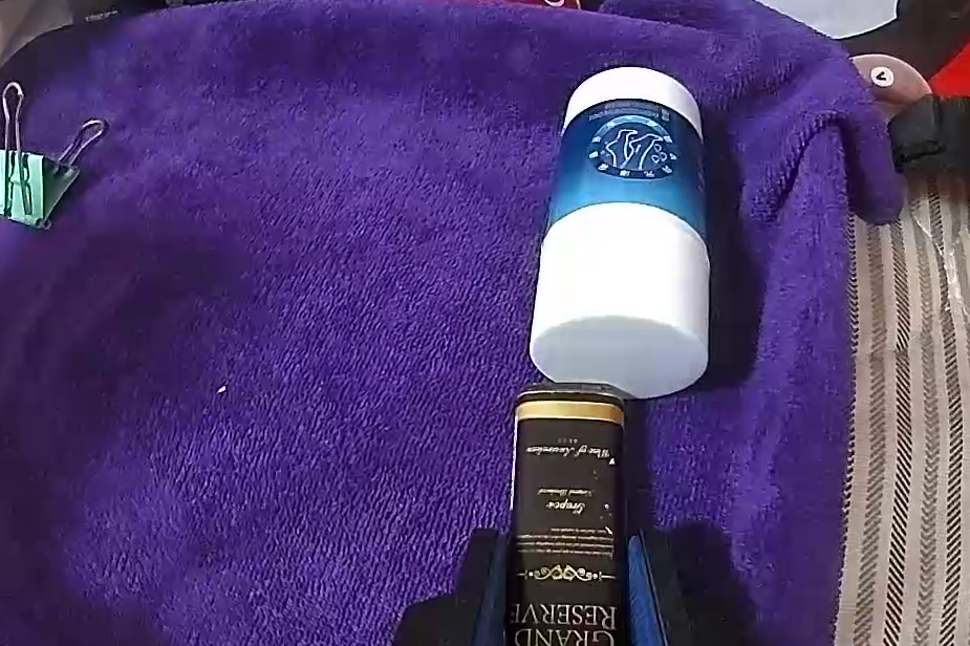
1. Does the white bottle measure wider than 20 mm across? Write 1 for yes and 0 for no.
1
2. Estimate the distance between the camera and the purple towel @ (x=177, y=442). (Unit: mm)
139
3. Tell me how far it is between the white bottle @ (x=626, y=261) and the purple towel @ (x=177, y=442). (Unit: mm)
115
